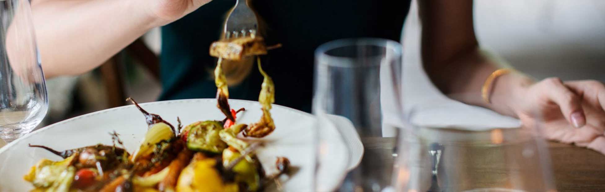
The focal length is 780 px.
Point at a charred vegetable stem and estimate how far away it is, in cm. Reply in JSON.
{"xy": [265, 108], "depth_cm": 64.0}
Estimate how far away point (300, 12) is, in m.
0.924
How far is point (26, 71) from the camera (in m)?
0.636
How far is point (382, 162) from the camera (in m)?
0.453
